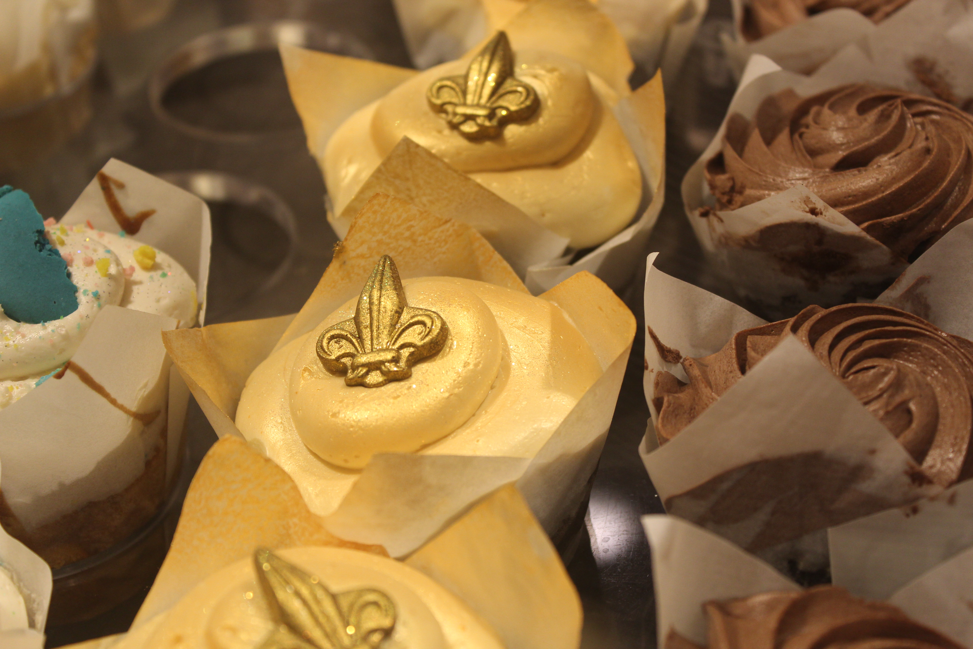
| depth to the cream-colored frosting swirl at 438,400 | 231 millimetres |
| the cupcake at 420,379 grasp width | 84 millimetres |
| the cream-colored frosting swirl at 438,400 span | 69 millimetres |
